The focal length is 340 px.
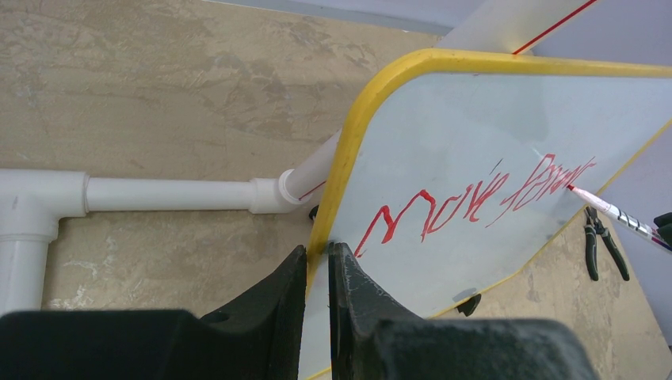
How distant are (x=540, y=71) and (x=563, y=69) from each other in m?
0.017

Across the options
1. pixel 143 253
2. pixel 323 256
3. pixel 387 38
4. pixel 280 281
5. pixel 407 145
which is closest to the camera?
pixel 280 281

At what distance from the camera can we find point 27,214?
21.9cm

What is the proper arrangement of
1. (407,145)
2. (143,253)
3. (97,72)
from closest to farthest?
(407,145) → (143,253) → (97,72)

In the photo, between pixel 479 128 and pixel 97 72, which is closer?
pixel 479 128

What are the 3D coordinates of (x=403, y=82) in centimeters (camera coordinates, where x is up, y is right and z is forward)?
(3.3, 1.9, 10.2)

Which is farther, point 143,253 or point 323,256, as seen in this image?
point 143,253

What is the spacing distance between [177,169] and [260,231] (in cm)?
9.3

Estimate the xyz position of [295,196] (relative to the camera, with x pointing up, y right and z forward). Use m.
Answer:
(-0.003, -0.040, 0.299)

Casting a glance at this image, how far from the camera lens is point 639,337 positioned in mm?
612

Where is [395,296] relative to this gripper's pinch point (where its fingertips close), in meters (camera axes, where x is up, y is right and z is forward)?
(-0.051, 0.047, 0.098)

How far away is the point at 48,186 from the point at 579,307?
2.281 ft

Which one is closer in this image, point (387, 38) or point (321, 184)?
point (321, 184)

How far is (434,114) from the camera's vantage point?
0.122 metres

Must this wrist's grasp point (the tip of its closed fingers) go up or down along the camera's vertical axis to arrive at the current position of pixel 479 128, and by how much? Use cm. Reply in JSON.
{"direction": "up", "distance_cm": 5.2}

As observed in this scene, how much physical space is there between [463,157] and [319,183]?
140 millimetres

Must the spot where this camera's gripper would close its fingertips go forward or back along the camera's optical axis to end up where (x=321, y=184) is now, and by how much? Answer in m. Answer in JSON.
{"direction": "forward", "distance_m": 0.129}

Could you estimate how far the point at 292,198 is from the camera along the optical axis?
0.988 ft

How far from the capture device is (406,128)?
0.119 meters

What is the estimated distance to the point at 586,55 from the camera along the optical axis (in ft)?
2.427

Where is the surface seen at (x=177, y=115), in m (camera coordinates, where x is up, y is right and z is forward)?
(0.074, -0.155, 0.320)

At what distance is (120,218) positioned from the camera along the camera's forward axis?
269mm

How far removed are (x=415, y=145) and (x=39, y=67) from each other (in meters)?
0.324

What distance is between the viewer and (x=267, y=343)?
5.7 cm

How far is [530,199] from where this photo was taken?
0.817 ft

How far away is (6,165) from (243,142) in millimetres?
178

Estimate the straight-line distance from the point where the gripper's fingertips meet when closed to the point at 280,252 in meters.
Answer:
0.189
